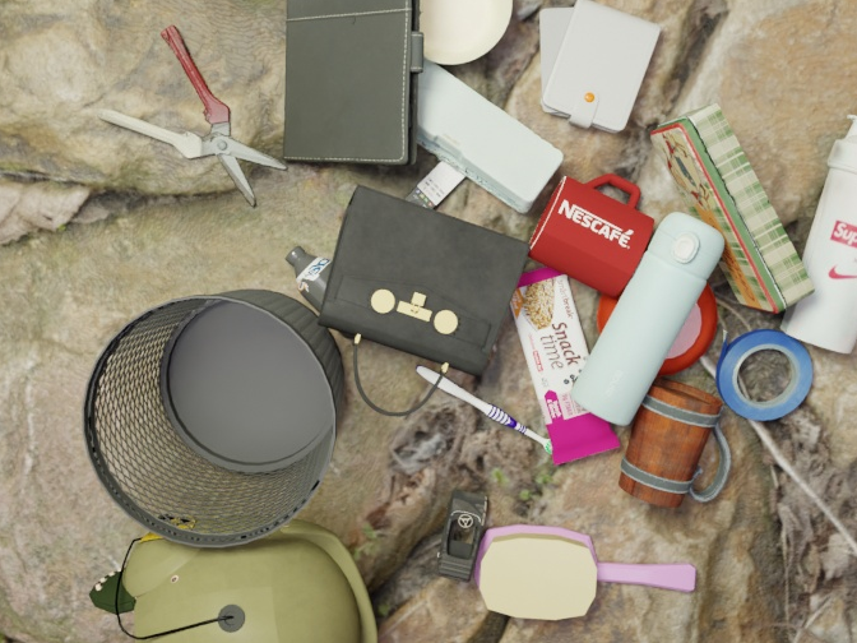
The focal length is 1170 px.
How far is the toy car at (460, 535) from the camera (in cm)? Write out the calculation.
Edges: (473, 492), (454, 579)
Real span across the view: about 9.1 cm
Span in pixels = sqrt((473 - 454)^2 + (579 - 492)^2) = 89 px
Distance = focal length * real span / span in pixels = 1170 * 9.1 / 89 = 119.6 cm
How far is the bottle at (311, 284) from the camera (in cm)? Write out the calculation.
Edges: (297, 246), (317, 314)
Real span across the view: about 7.2 cm
Span in pixels = sqrt((317 - 297)^2 + (314 - 246)^2) = 71 px
Distance = focal length * real span / span in pixels = 1170 * 7.2 / 71 = 118.6 cm
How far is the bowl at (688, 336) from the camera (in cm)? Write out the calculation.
Edges: (596, 325), (718, 325)
Real span across the view: about 12.3 cm
Span in pixels = 718 - 596 = 122 px
Distance = focal length * real span / span in pixels = 1170 * 12.3 / 122 = 118.0 cm
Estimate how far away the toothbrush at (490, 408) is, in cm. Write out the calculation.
Edges: (416, 367), (553, 448)
Real span across the view: about 16.3 cm
Span in pixels = sqrt((553 - 416)^2 + (448 - 367)^2) = 159 px
Distance = focal length * real span / span in pixels = 1170 * 16.3 / 159 = 119.9 cm
